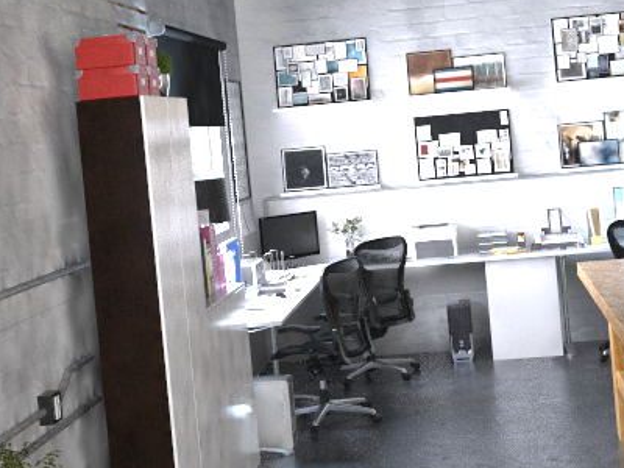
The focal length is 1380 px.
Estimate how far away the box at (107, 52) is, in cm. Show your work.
Edge pixels: (75, 54), (147, 47)
Actual size ≈ 30.7 cm
Apparent size = √((147 - 75)² + (54 - 47)²) = 72 px
Distance = focal length · actual size / apparent size = 1380 · 30.7 / 72 = 588.4 cm
